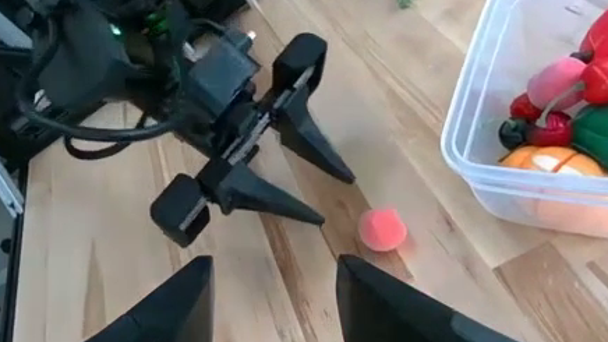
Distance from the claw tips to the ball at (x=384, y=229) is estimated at 230 mm.
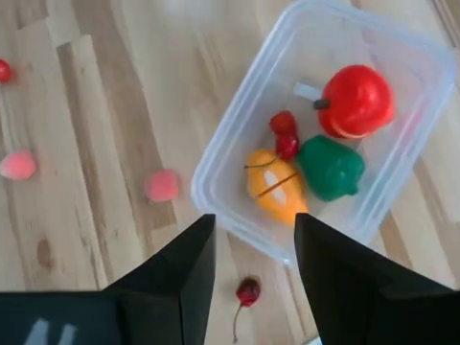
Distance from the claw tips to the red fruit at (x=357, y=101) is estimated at 169 mm.
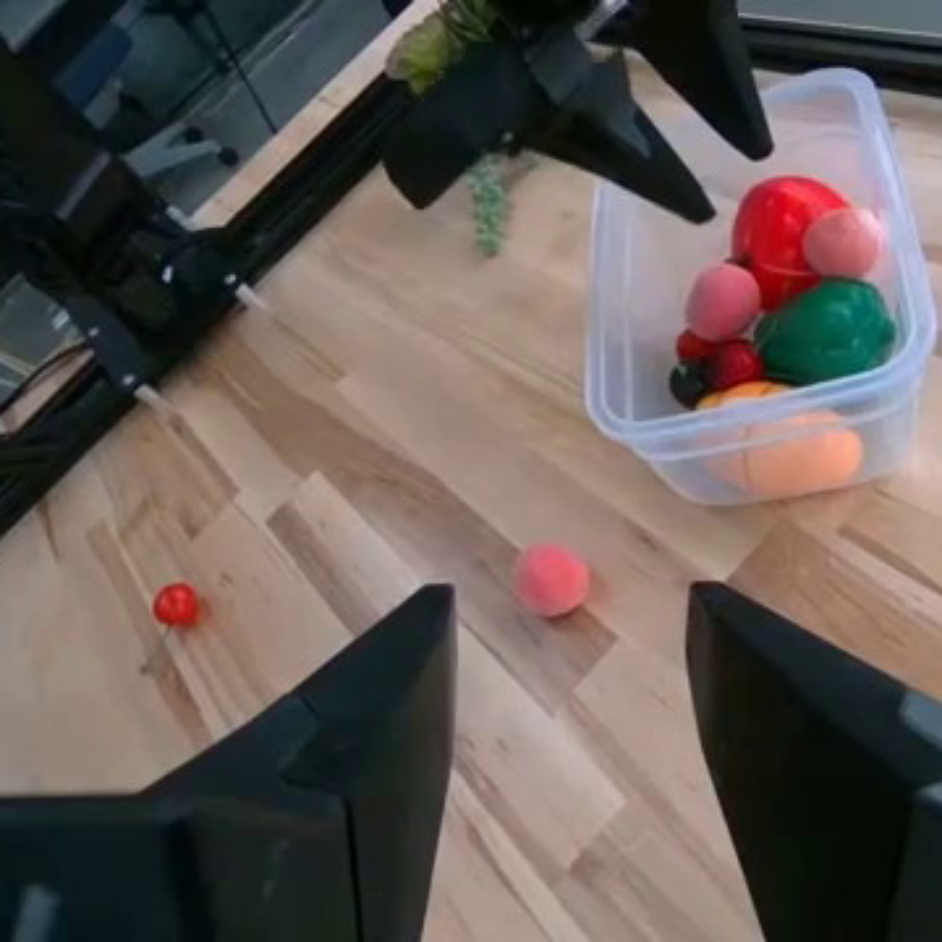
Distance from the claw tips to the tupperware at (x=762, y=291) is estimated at 304 mm.
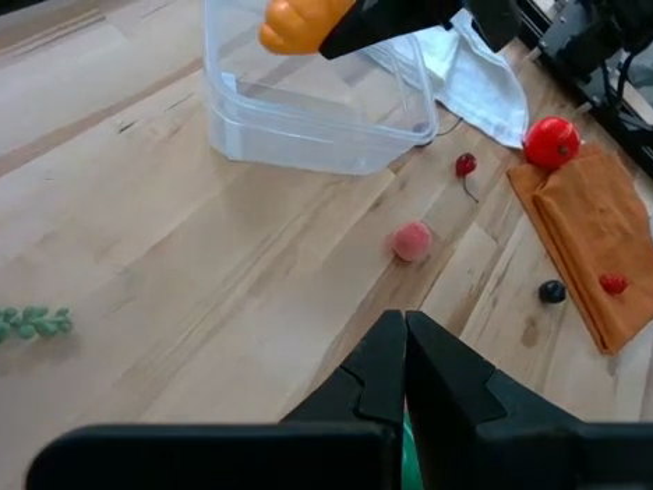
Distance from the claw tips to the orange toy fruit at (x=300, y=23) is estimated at 249 mm.
